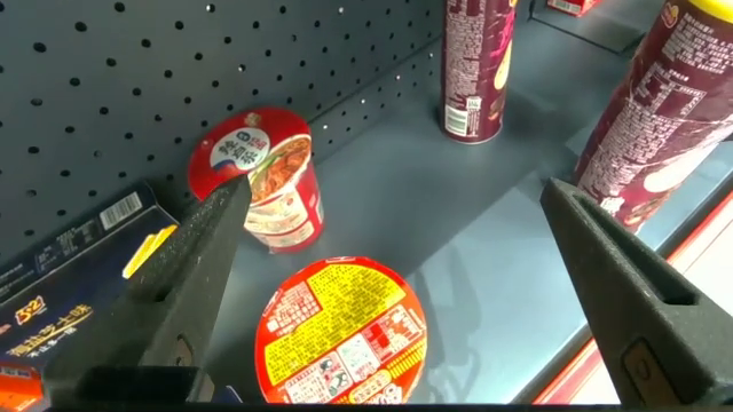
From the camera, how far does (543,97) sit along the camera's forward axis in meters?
0.428

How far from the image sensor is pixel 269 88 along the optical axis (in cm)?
32.9

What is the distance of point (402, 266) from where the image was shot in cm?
33.8

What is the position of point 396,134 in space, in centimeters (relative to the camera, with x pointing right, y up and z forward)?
(3.5, 8.9, 42.5)

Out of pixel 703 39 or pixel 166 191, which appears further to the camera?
pixel 166 191

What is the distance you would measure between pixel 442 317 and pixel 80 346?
0.274 metres

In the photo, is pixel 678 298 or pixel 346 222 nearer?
pixel 678 298

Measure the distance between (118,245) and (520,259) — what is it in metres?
0.325

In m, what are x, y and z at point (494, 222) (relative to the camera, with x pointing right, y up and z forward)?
(0.120, -0.009, 0.348)

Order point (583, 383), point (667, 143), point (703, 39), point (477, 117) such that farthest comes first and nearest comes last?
point (477, 117), point (583, 383), point (667, 143), point (703, 39)

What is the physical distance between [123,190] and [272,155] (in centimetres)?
12.5

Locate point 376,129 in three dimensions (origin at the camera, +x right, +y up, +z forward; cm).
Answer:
(1.2, 9.6, 43.3)

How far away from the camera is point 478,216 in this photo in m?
0.354

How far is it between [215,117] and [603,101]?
1.341ft

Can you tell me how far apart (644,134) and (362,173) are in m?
0.248

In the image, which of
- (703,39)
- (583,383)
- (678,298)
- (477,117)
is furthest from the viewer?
(477,117)

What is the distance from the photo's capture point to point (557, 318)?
0.966 feet

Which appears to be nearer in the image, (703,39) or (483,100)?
(703,39)

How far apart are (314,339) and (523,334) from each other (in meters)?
0.176

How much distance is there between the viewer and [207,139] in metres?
0.310

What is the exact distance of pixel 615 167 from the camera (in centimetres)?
25.0

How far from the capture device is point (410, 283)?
0.328 meters

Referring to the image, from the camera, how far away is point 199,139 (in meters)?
0.316
